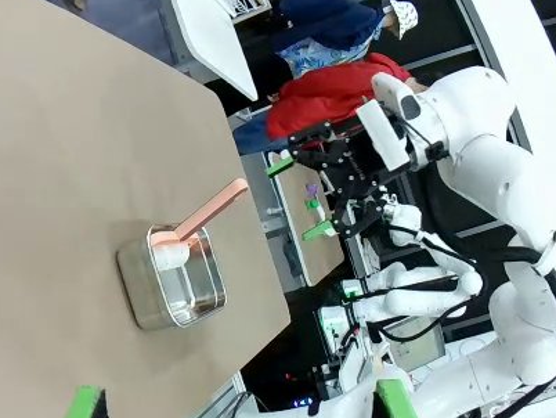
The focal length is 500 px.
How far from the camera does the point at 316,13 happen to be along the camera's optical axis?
8.511 feet

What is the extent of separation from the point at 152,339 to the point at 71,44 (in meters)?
0.416

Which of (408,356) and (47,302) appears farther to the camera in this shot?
(408,356)

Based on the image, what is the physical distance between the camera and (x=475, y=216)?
422.5cm

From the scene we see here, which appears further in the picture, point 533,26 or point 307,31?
point 533,26

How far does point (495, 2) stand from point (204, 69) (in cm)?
365.4

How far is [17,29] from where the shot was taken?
1.706 feet

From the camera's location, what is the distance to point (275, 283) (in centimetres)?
116.0

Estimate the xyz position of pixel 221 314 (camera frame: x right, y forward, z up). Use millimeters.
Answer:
(-92, 812, -174)

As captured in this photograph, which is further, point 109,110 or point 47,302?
point 109,110

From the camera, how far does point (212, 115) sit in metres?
1.125

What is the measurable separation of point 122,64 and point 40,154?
32.0 centimetres

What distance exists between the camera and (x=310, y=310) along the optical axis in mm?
2019

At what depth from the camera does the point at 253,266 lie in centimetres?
105.0

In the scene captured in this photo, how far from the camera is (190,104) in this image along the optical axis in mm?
1018

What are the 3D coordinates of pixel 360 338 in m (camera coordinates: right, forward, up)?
(0.434, 2.523, -0.661)

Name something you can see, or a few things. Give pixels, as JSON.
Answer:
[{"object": "pan", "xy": [169, 283]}]

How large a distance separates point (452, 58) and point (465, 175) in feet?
13.255
